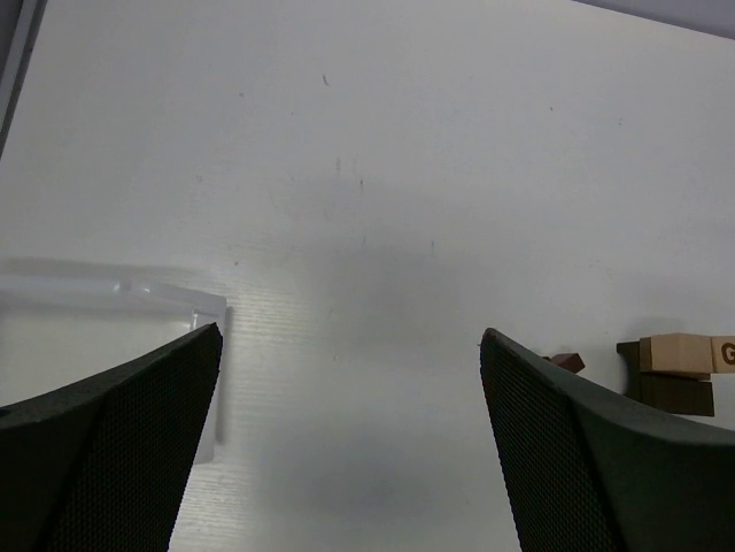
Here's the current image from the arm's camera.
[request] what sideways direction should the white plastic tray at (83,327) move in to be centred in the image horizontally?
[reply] right
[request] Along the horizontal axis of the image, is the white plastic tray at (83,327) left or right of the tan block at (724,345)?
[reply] left
